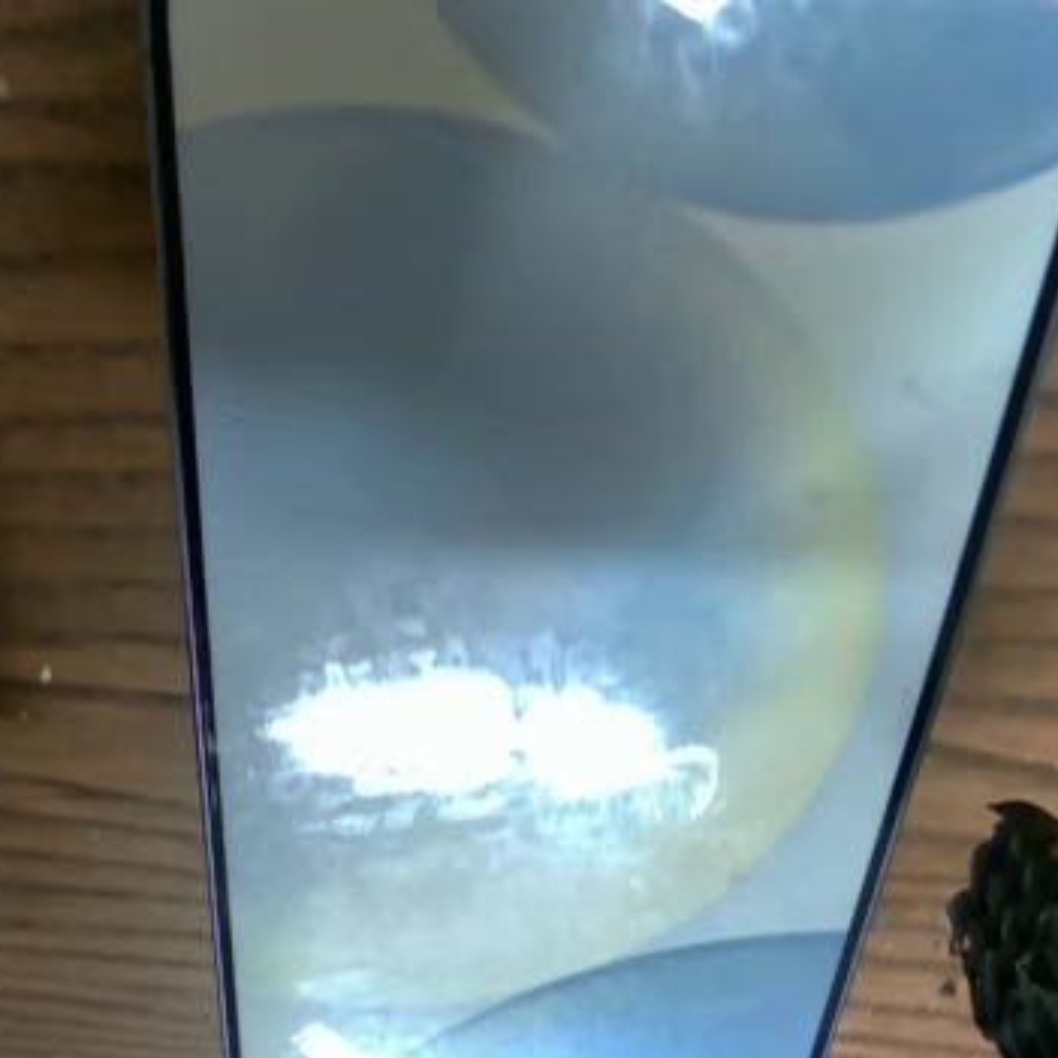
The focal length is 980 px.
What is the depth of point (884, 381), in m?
0.086
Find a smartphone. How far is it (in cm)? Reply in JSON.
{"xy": [622, 254], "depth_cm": 8.1}
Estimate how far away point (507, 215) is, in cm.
8.0
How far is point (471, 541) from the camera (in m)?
0.093
